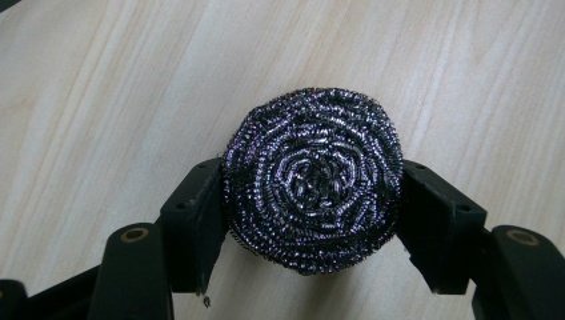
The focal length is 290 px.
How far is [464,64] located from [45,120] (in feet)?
0.596

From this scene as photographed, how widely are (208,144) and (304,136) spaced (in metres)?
0.062

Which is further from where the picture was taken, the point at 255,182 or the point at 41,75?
the point at 41,75

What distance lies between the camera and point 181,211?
0.210ft

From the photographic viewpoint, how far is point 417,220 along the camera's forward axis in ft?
0.263

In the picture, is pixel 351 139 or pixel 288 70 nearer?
pixel 351 139

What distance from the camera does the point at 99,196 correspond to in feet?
0.388

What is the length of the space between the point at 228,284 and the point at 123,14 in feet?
0.406

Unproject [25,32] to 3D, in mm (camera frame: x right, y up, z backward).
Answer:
(-109, 54, -123)

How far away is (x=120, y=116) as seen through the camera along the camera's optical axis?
0.397 feet

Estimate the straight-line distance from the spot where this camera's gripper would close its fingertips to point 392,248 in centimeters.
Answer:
4.7

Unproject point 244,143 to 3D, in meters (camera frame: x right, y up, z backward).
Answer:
(-0.010, 0.004, -0.074)

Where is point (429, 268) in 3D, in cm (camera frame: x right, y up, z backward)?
(3.8, -2.8, -7.4)

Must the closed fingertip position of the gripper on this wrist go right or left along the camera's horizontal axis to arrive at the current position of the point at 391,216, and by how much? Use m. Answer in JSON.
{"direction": "right", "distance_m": 0.018}

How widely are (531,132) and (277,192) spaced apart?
125mm

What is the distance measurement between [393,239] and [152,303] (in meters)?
0.100

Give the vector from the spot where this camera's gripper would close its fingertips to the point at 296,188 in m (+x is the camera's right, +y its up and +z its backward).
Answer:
(-0.006, 0.001, 0.044)

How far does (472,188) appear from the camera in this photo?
12.3 cm

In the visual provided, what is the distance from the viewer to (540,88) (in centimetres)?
12.8

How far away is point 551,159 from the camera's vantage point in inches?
4.92

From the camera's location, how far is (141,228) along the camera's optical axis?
2.63 inches

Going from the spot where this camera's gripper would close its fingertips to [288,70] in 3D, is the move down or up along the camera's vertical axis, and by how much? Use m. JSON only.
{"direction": "up", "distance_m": 0.046}

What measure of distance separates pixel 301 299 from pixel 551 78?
0.479 ft

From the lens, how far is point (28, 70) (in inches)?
4.77

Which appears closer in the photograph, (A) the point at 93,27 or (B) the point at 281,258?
(B) the point at 281,258
